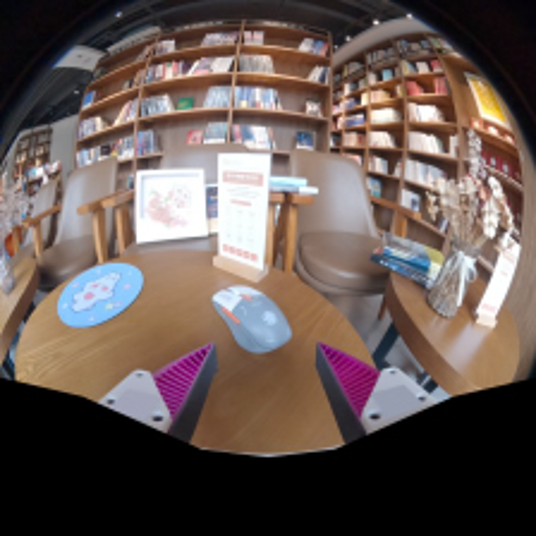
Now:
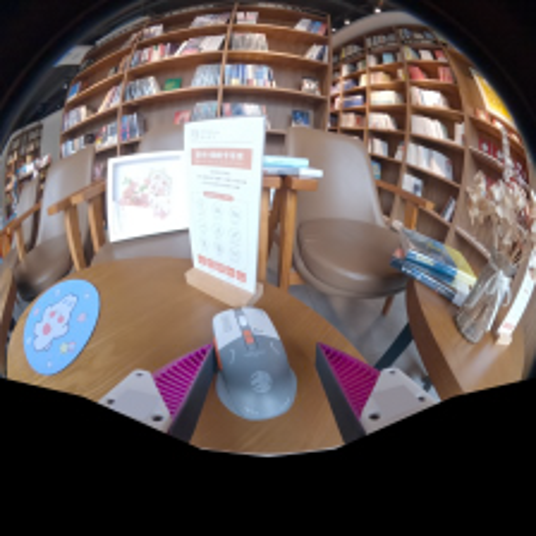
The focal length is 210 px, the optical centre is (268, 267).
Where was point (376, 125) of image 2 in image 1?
[377, 144]
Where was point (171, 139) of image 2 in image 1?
[190, 158]
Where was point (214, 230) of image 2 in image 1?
[236, 226]
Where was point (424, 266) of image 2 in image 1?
[400, 260]
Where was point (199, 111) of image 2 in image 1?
[211, 131]
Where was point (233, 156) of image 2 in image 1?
[250, 178]
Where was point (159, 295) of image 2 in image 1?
[192, 272]
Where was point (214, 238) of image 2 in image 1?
[236, 231]
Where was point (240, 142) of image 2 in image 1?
[255, 169]
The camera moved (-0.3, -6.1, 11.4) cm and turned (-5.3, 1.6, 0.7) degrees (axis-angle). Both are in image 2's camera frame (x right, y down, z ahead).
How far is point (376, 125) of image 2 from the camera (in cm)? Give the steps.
In image 1: (377, 144)
Lens distortion: too large to triangulate
Depth ≈ 186.3 cm
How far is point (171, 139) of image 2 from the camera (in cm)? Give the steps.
In image 1: (190, 158)
Lens distortion: too large to triangulate
Depth ≈ 67.1 cm
